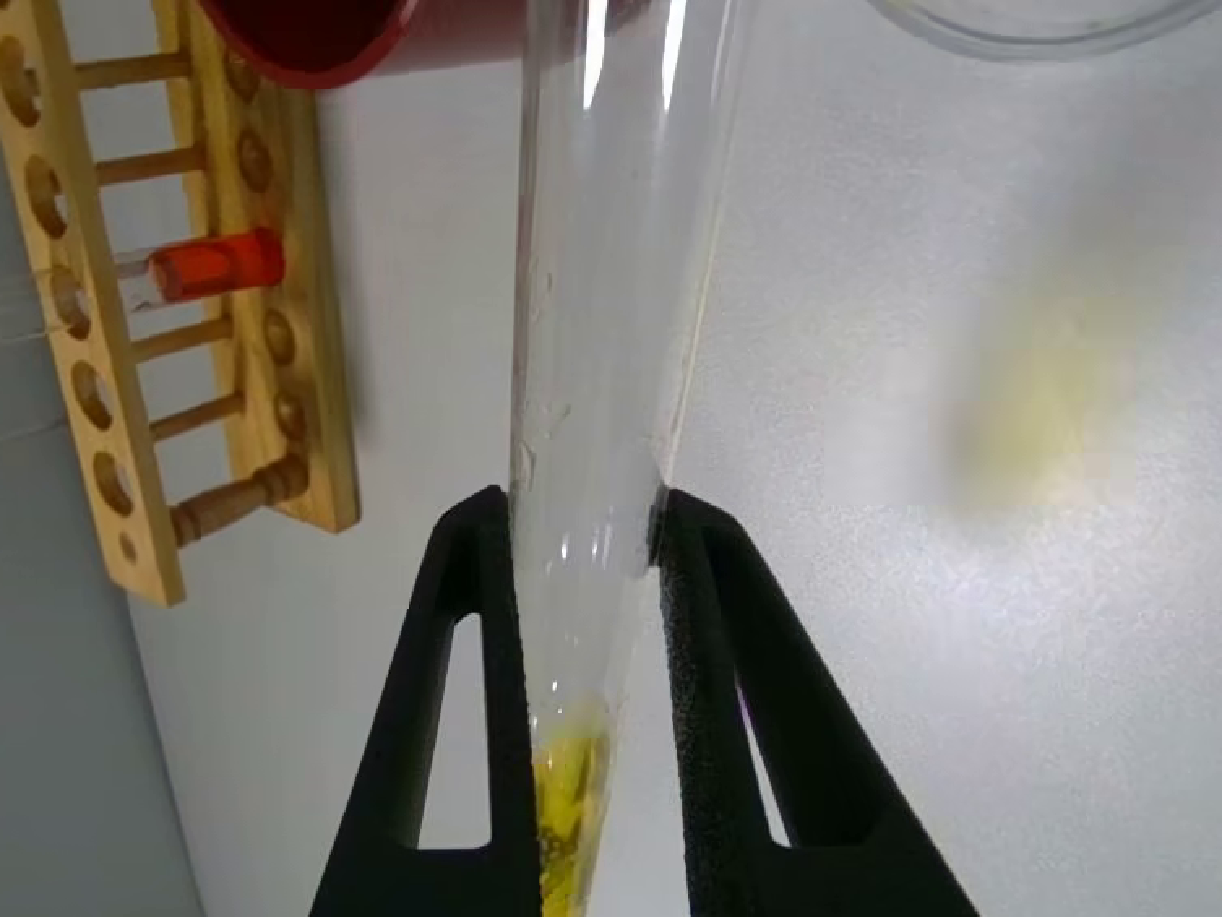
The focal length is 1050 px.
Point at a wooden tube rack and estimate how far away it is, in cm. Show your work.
Position in the image: (242, 158)
Endpoints: (42, 301), (327, 232)
Span in pixels = √((327 − 42)² + (301 − 232)²) = 293 px
Real span ≈ 9.3 cm
Depth = focal length × real span / span in pixels = 1050 × 9.3 / 293 = 33.3 cm
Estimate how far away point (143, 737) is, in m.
0.646
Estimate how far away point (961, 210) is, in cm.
21.5
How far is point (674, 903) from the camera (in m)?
0.367
